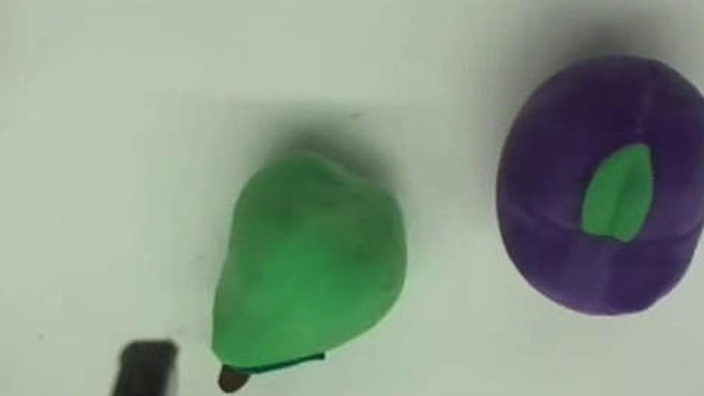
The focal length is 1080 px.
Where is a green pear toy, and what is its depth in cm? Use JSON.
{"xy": [316, 258], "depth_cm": 33.8}
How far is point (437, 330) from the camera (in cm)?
40.3
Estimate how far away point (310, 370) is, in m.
0.418
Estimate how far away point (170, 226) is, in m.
0.406
